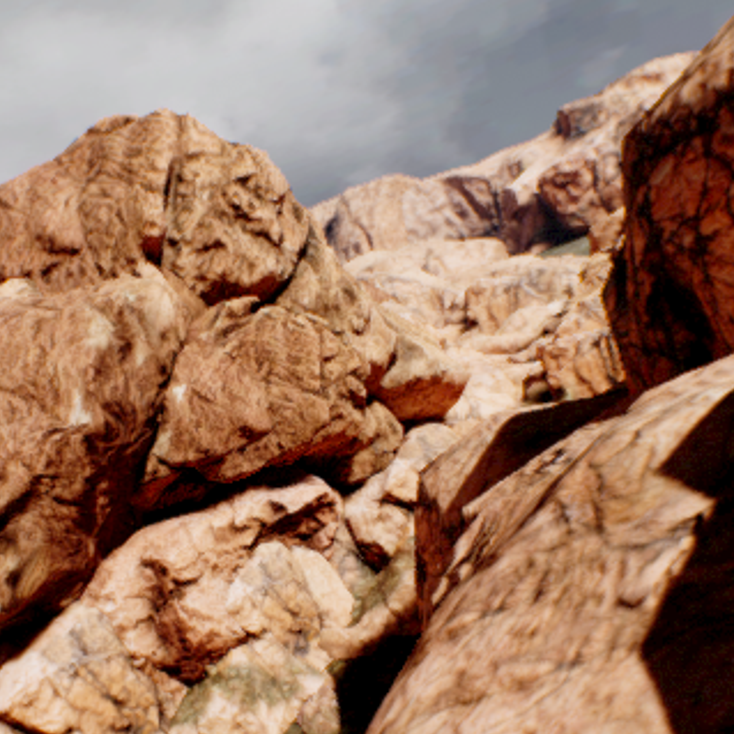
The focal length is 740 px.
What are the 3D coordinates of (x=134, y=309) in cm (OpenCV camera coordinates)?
(-1270, -306, 3930)

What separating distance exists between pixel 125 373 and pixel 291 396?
32.0 ft

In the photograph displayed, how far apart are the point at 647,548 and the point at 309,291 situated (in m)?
40.9

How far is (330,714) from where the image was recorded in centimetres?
3518

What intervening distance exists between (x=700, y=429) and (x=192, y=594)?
32.9m

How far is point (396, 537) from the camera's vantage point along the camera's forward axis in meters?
46.4

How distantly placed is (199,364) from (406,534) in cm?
1679

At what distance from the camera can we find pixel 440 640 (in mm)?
9965

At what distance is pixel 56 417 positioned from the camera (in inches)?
1271

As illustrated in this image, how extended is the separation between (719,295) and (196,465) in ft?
103

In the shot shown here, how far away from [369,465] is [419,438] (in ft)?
12.7

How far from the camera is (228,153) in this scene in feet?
156

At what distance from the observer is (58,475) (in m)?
32.5

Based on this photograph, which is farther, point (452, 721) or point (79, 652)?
point (79, 652)

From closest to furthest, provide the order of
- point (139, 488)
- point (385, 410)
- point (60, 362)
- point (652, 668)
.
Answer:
point (652, 668), point (60, 362), point (139, 488), point (385, 410)

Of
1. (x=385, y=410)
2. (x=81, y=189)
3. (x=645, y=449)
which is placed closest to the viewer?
(x=645, y=449)

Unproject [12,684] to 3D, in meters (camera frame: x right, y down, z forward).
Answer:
(-16.78, 15.00, 31.22)

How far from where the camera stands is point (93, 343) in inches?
1362

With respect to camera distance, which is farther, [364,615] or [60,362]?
[364,615]

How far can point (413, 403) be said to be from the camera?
52116 mm

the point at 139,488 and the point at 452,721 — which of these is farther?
the point at 139,488

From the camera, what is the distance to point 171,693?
122ft

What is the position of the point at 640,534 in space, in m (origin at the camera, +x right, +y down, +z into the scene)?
(3.11, 2.00, 8.92)
